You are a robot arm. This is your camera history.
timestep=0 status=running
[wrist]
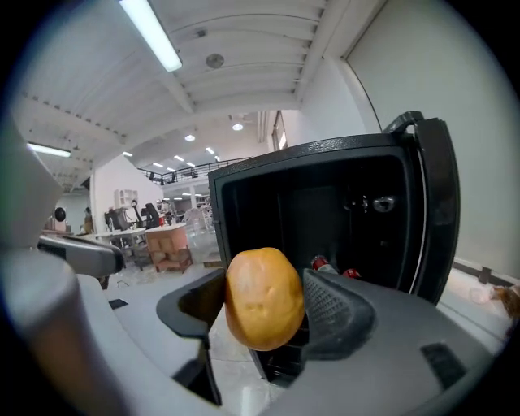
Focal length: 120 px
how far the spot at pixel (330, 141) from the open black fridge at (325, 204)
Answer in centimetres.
About 31.9 cm apart.

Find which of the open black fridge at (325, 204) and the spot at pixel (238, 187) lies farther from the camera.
The open black fridge at (325, 204), by depth.

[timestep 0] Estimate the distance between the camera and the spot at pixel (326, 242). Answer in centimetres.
Maybe 44.5 cm.

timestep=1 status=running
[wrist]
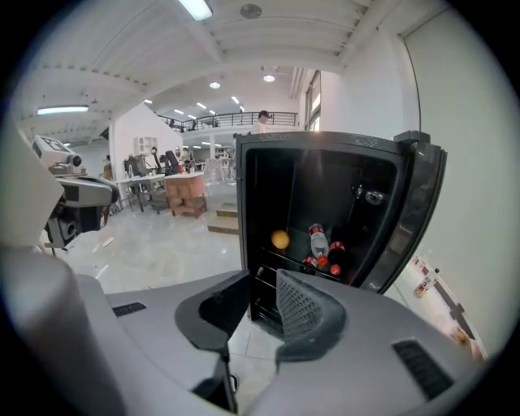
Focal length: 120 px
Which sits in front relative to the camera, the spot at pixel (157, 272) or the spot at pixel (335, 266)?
Should be the spot at pixel (335, 266).

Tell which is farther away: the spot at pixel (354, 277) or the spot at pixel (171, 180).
My answer is the spot at pixel (171, 180).

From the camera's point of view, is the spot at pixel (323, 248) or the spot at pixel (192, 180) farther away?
Probably the spot at pixel (192, 180).

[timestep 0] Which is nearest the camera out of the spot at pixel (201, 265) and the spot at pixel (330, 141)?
The spot at pixel (330, 141), it seems.

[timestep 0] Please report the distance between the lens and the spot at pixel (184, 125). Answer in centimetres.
191.4 cm.

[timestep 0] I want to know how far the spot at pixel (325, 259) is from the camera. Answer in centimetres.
About 42.3 cm.

